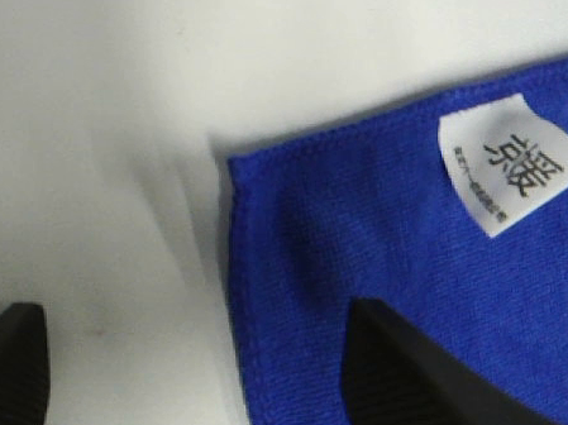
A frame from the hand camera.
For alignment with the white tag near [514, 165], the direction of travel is right.
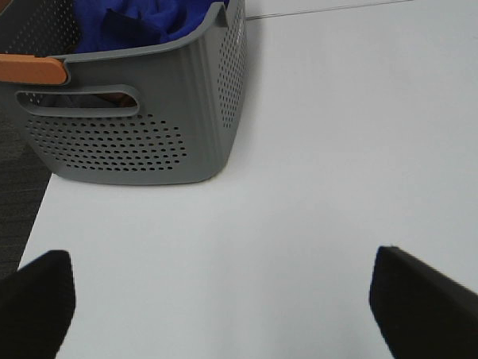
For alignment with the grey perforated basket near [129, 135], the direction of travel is left.
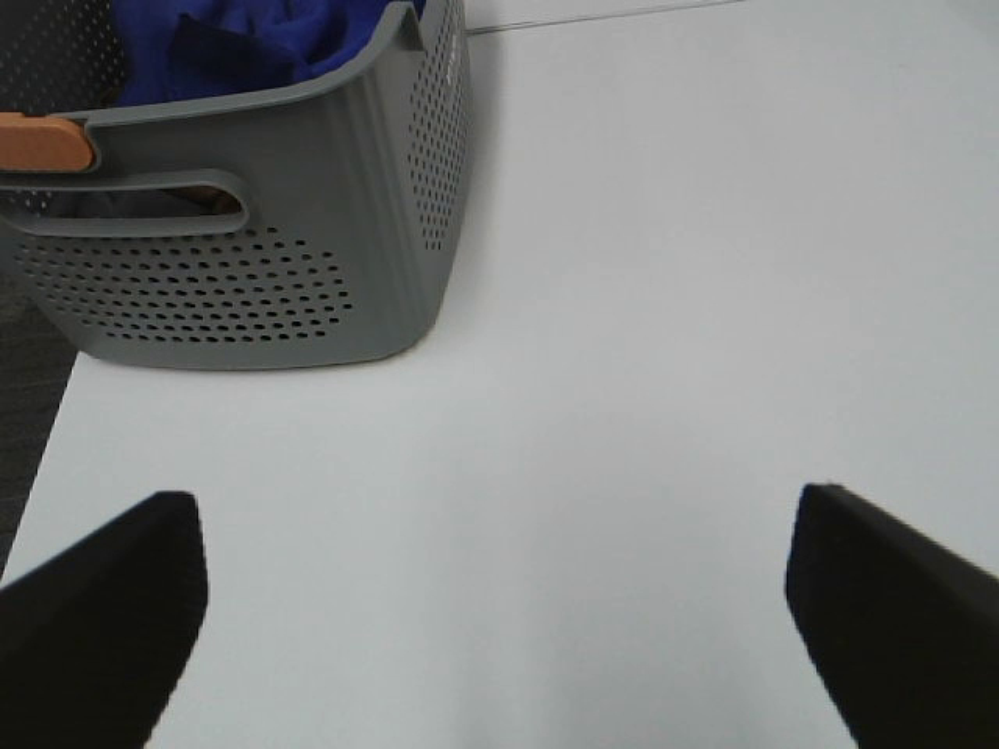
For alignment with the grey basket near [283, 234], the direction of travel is left.
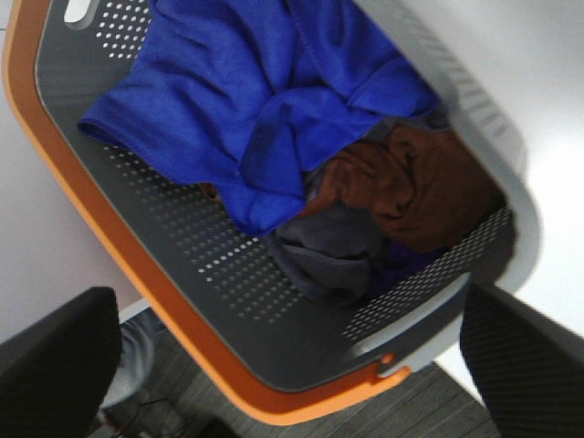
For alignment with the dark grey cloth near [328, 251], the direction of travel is right.
